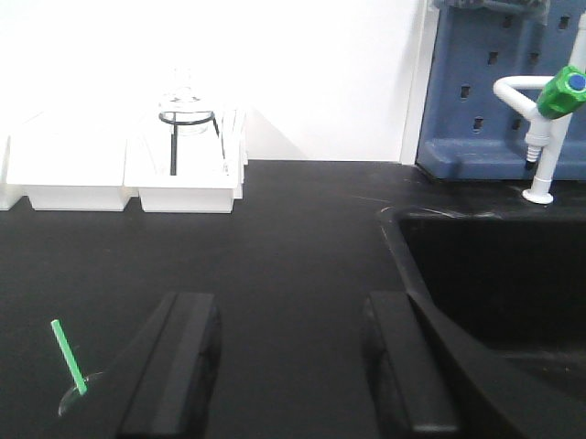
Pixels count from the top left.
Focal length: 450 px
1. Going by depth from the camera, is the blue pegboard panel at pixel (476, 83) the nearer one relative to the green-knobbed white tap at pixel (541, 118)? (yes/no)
No.
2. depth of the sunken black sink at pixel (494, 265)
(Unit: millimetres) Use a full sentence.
The range from the camera to the sunken black sink at pixel (494, 265) is 713 millimetres.
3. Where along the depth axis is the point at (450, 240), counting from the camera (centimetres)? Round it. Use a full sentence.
The point at (450, 240) has a depth from the camera of 69 centimetres.
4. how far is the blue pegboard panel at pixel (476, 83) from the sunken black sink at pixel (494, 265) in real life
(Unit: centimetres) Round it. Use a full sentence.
The blue pegboard panel at pixel (476, 83) lies at a distance from the sunken black sink at pixel (494, 265) of about 31 centimetres.
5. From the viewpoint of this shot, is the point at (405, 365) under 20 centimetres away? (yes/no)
Yes.
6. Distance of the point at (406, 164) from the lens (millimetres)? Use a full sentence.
Measured from the camera, the point at (406, 164) is 845 millimetres away.
